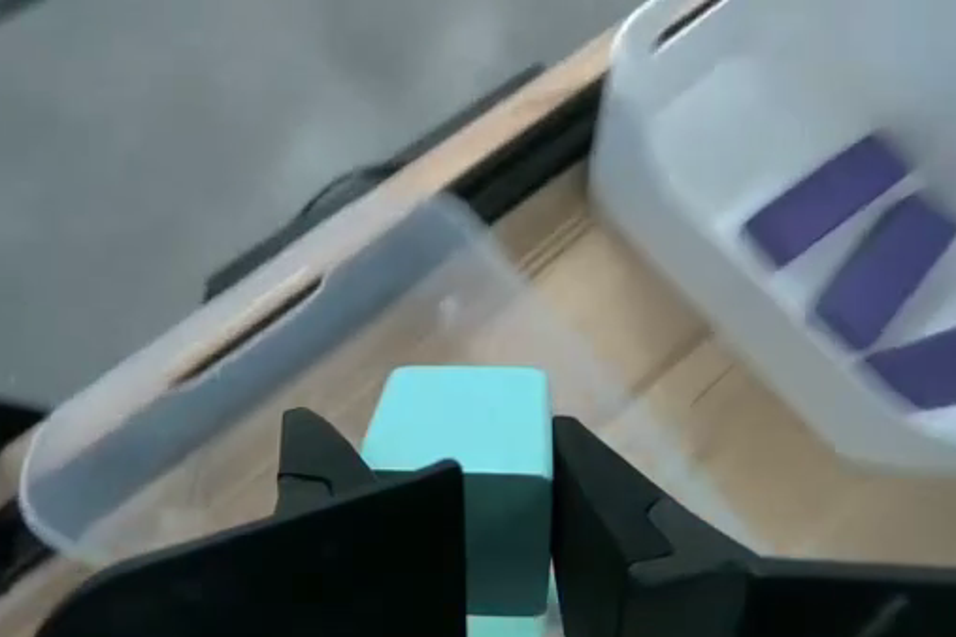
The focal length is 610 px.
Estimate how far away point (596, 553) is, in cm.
7.0
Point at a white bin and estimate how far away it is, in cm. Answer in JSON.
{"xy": [747, 91], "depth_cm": 28.8}
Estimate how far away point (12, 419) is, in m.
0.243
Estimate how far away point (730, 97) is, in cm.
28.6
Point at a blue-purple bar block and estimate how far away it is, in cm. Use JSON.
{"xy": [860, 172], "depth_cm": 26.0}
